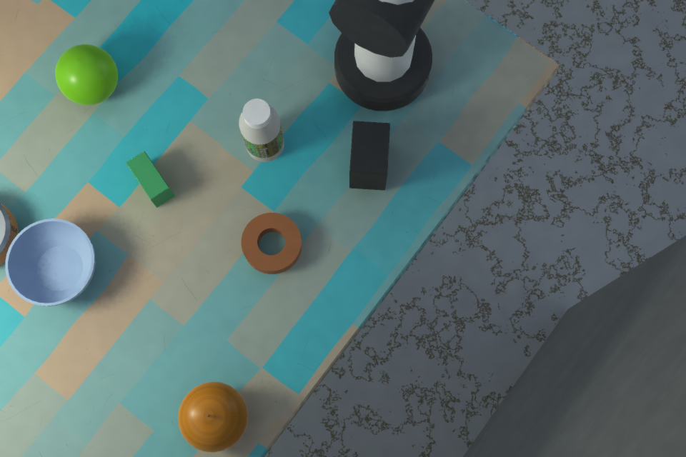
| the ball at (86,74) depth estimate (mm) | 1028 |
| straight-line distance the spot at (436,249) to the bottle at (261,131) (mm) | 1081 |
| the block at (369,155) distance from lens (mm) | 1005 |
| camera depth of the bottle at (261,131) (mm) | 989 |
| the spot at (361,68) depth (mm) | 1052 |
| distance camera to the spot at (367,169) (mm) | 1001 |
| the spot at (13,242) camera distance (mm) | 1008 |
